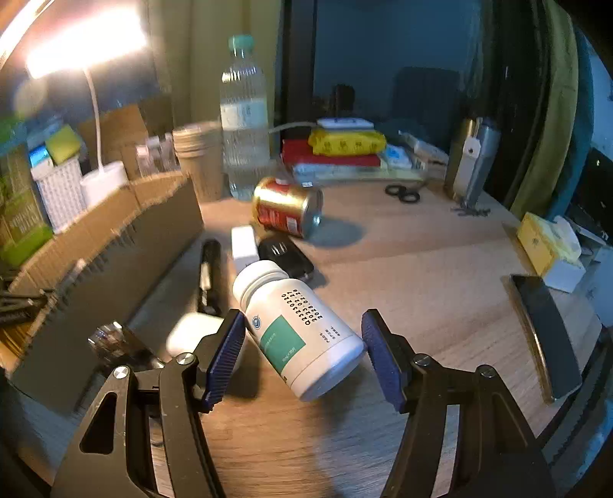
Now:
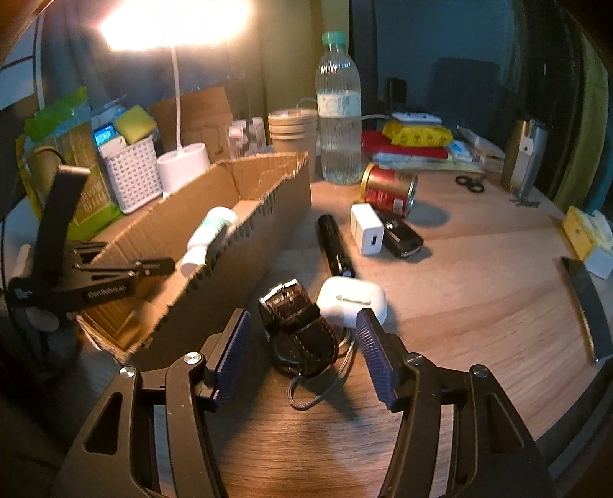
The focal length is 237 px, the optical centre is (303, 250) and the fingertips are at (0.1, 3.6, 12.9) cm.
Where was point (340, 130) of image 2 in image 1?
[242, 143]
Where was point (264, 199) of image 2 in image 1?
[121, 230]
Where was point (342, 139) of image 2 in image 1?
[245, 152]
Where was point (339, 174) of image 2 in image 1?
[247, 191]
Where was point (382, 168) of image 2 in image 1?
[278, 183]
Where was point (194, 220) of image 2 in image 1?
[96, 246]
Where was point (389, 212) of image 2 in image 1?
[285, 232]
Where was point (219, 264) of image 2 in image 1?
[72, 299]
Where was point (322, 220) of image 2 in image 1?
[206, 246]
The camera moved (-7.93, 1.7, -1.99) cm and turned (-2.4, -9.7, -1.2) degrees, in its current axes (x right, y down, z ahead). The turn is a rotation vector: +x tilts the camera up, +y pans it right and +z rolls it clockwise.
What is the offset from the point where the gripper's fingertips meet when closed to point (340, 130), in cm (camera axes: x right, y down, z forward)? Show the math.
Same point in image 1: (242, 143)
Lens distortion: too large to triangulate
Estimated depth ~ 29.5 cm
Right of the camera ~ 5.1 cm
Down from the camera ~ -16.7 cm
From the fingertips = (right, down, depth) - fingertips = (5.1, -16.7, 29.5) - (0.1, 3.6, 12.9) = (5.0, -20.3, 16.6) cm
Between the fingers? no
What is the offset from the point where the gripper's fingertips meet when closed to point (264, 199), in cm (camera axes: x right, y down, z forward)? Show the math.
Same point in image 1: (121, 230)
Lens distortion: too large to triangulate
Estimated depth ~ 17.3 cm
Right of the camera = (x - centre x) * depth / focal length = (264 - 303) * 17.3 / 237 = -2.8 cm
Down from the camera = (y - centre y) * depth / focal length = (199 - 250) * 17.3 / 237 = -3.7 cm
From the fingertips = (right, down, depth) - fingertips = (-2.8, -3.7, 17.3) - (0.1, 3.6, 12.9) = (-2.9, -7.3, 4.4) cm
Between the fingers? no
